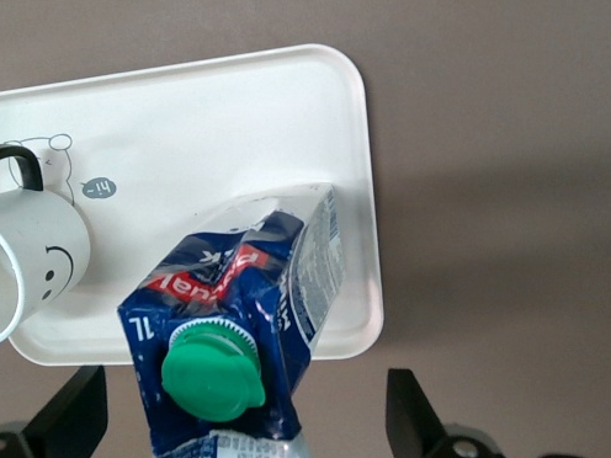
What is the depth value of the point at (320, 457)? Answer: Around 39.1 cm.
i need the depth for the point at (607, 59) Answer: The camera is 29.1 cm from the point at (607, 59).
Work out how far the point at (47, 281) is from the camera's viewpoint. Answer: Maybe 30.5 cm.
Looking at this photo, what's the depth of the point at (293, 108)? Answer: Estimated at 31.7 cm.
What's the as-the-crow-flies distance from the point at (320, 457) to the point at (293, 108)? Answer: Roughly 27.5 cm in a straight line.
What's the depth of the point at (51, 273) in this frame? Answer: I'd say 30.8 cm.
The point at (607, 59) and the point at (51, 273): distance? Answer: The distance is about 37.6 cm.
